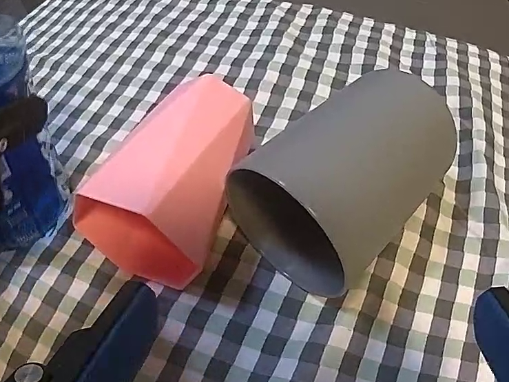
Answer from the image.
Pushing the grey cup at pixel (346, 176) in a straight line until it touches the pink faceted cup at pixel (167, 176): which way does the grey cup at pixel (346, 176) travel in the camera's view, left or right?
Left.
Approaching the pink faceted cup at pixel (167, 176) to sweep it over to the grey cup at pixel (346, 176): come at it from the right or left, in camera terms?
Left.
